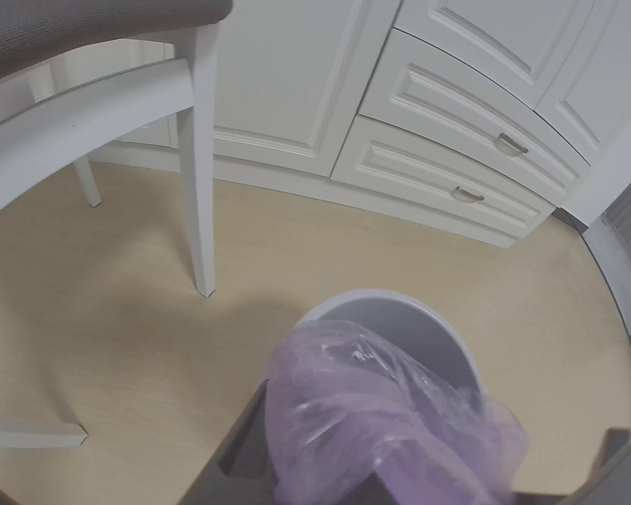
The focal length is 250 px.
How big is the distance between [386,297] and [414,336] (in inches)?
2.79

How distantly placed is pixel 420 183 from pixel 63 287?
85.3 cm

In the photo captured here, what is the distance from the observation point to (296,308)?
1.571 feet

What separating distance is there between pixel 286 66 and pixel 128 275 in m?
0.500

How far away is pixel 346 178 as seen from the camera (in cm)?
62.0

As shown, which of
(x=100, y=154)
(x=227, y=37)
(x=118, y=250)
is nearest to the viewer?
(x=227, y=37)

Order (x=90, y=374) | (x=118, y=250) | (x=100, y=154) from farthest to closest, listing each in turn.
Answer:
1. (x=100, y=154)
2. (x=118, y=250)
3. (x=90, y=374)

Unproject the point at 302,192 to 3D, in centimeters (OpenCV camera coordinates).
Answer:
(-3.4, -16.2, 66.6)

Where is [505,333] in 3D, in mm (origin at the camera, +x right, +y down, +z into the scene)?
(556, 229, 619)

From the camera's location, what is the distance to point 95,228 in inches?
16.68

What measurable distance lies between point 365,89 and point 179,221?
483 mm

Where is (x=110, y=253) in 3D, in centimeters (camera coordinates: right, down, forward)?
(-41.4, 0.2, 40.8)

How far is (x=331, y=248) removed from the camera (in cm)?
59.8

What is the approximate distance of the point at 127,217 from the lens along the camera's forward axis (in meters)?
0.468

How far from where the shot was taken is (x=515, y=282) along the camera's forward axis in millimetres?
777

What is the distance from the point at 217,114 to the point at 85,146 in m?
0.439

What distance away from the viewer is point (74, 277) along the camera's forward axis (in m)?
0.352

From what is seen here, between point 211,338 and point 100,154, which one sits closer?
point 211,338

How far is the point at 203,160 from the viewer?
0.722ft

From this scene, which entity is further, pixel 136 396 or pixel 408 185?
pixel 408 185

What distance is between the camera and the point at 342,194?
2.209 feet

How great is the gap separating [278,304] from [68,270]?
17.08 inches

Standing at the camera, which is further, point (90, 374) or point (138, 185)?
point (138, 185)
